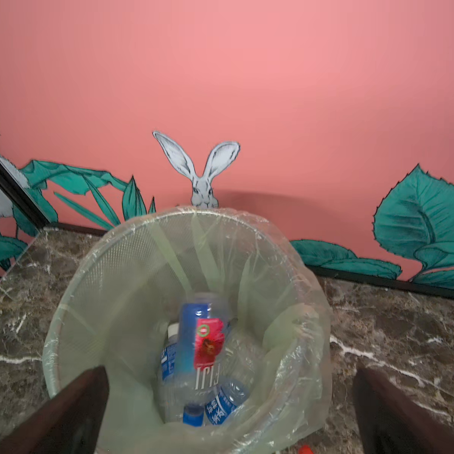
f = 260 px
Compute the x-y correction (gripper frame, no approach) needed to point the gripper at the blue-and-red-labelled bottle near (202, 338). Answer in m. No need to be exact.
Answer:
Left 0.04 m, then down 0.24 m.
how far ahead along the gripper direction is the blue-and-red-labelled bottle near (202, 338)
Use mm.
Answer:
About 240 mm.
